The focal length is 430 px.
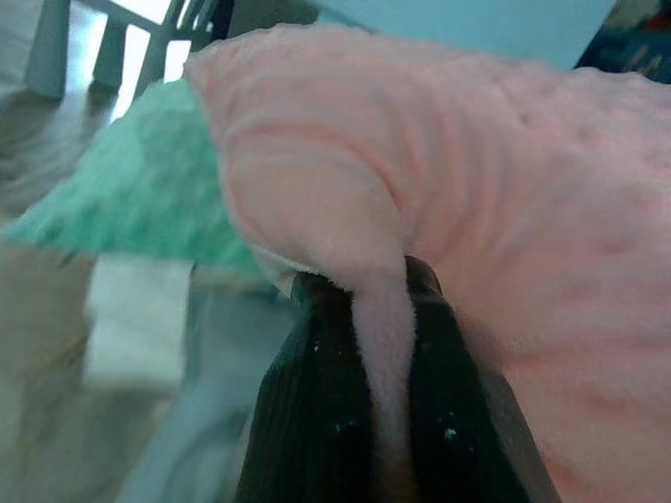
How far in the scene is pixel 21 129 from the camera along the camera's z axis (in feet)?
3.003

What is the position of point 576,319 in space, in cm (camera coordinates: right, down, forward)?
(5.0, 1.4, 9.1)

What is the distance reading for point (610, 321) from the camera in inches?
3.53

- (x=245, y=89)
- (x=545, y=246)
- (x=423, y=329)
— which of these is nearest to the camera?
(x=423, y=329)

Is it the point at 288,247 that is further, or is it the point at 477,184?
the point at 477,184

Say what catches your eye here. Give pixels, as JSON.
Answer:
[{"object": "teal cushion", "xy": [136, 189]}]

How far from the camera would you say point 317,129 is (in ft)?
0.348

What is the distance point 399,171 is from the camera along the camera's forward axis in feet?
0.354

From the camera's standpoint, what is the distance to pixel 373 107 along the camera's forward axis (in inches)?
4.73

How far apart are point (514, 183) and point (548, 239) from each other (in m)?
0.020

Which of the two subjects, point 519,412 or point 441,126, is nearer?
point 519,412

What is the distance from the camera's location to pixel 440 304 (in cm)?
7.2

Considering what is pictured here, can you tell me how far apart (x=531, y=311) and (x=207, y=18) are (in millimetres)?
1297

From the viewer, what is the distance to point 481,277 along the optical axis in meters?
0.104

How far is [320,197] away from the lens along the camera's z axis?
0.079 metres

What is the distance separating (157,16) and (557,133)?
109.6 cm

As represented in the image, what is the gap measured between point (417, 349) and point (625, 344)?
0.052 m

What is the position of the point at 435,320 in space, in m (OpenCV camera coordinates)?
(0.015, 0.011, 0.068)
